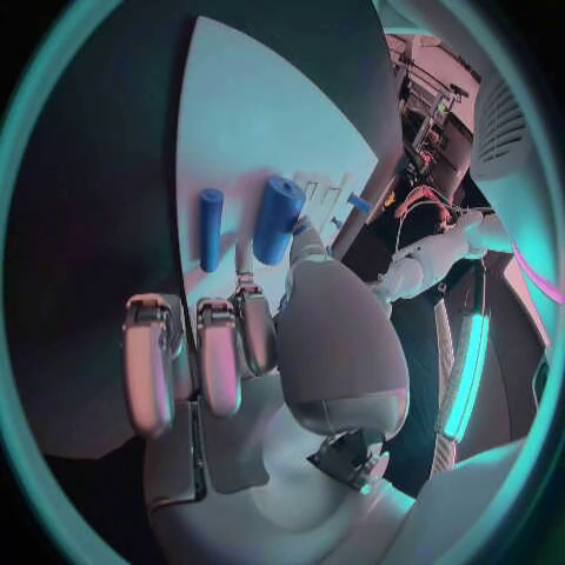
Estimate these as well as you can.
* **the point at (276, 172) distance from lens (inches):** 4.7
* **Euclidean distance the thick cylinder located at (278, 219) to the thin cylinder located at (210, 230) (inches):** 2.1
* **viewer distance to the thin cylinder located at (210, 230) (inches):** 3.5
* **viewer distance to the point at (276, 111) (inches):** 3.3
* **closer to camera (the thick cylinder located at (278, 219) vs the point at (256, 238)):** thick cylinder located at (278, 219)
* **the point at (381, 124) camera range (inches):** 7.5
